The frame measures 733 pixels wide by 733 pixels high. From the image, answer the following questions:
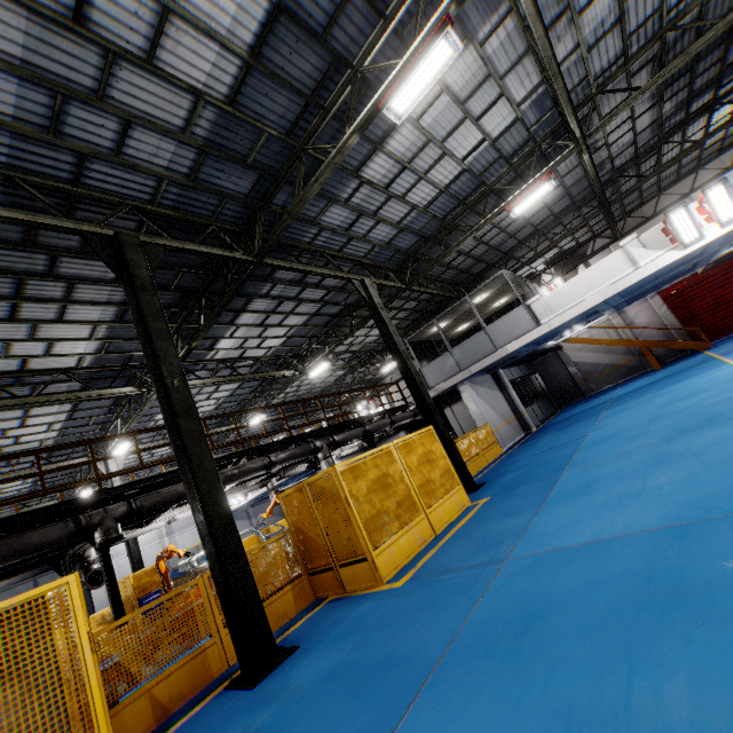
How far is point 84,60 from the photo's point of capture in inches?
221

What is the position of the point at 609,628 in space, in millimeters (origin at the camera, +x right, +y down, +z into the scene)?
(1926, 2071, 2900)

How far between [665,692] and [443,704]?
1585mm

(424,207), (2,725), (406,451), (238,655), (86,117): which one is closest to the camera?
(2,725)

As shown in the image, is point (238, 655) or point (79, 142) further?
point (79, 142)

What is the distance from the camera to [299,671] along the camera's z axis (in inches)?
186

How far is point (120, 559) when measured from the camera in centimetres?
2884

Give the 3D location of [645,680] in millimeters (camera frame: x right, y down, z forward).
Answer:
(1760, 1984, 2312)

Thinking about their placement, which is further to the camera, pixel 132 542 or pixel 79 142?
pixel 132 542

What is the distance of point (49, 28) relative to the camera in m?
5.14

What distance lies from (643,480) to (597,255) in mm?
23492

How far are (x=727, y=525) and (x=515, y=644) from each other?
2.34m

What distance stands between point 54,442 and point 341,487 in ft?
57.4

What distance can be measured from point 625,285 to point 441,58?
11197 mm

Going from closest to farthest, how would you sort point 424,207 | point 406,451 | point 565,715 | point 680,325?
point 565,715 → point 406,451 → point 424,207 → point 680,325

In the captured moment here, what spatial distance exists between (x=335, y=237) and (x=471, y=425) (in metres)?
14.4

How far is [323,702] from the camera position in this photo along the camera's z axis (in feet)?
12.4

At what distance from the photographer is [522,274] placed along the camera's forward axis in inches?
981

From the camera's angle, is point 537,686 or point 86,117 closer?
point 537,686

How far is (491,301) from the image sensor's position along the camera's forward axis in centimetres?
2008

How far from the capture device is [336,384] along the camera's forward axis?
30.1 metres

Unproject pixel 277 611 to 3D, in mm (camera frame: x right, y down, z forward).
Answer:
(-1703, 4691, 7031)

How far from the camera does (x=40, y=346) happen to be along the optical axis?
10898 mm
